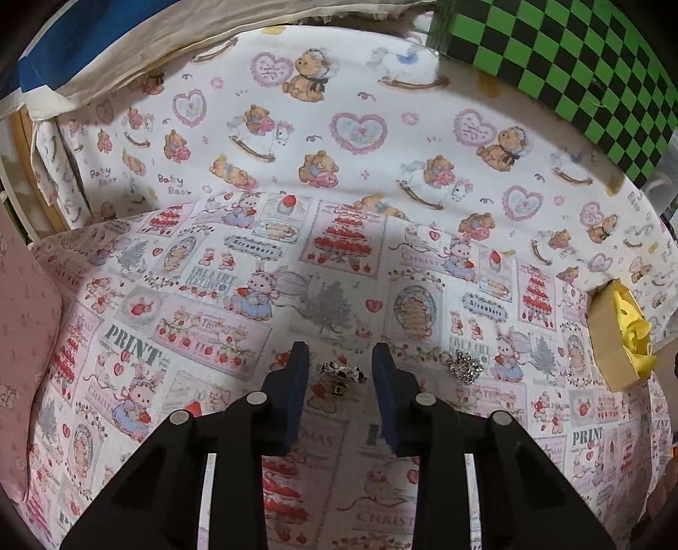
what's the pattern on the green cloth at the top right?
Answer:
green and black checks
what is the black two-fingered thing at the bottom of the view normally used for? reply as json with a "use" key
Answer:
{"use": "gripping and picking up objects"}
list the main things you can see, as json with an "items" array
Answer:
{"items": ["black gripper fingers", "two small shiny silvery ornaments", "printed cloth with christmas pictures", "white fabric with teddy bears and hearts", "checked cloth", "box with yellow stuff in it", "pink fabric", "blue and cream fabric"]}
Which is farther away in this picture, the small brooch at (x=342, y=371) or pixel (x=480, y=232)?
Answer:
pixel (x=480, y=232)
